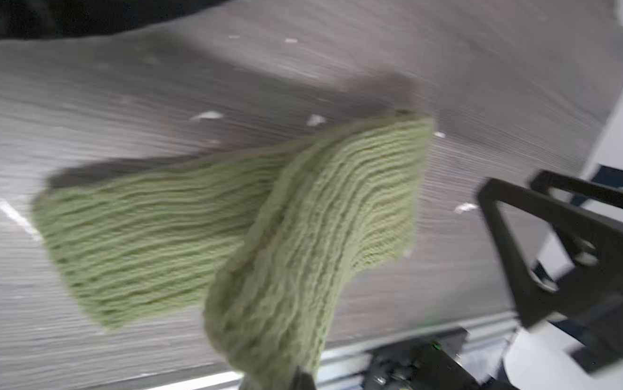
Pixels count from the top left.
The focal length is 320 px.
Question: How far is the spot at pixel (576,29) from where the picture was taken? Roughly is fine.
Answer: 38 cm

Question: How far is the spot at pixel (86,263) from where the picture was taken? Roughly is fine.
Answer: 16 cm

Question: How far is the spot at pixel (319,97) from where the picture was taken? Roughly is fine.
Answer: 22 cm

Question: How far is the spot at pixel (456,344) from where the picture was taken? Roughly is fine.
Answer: 48 cm

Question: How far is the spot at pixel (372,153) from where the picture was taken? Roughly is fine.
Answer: 21 cm

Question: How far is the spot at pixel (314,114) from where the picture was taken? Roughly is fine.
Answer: 22 cm

